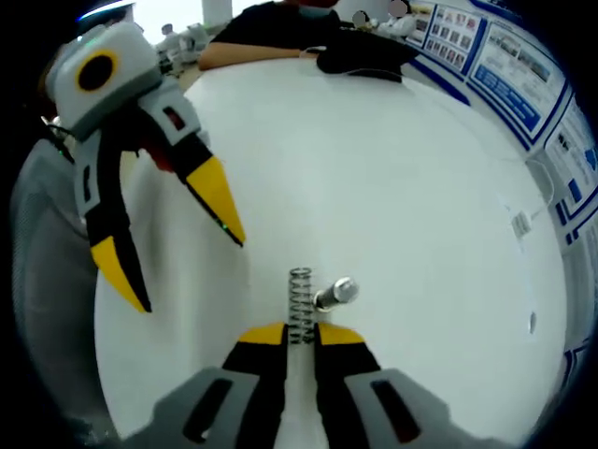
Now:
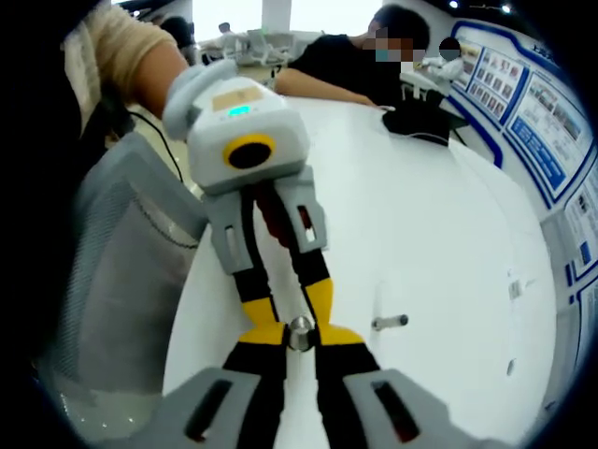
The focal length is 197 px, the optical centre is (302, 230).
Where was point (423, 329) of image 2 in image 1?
[406, 297]
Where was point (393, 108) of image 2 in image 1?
[324, 48]
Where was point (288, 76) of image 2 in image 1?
[212, 49]
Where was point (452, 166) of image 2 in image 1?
[407, 99]
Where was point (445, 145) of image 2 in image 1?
[397, 81]
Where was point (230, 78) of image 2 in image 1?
moved
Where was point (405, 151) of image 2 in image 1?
[346, 86]
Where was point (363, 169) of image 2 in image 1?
[288, 107]
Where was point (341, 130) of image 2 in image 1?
[265, 80]
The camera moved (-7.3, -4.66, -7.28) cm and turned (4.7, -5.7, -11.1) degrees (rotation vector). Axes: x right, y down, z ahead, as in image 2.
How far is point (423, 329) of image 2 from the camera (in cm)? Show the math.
Same point in image 1: (406, 297)
Lens distortion: too large to triangulate
Depth by eye ≈ 19.7 cm
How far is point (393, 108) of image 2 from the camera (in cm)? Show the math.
Same point in image 1: (324, 48)
Lens distortion: too large to triangulate
Depth by eye ≈ 37.3 cm
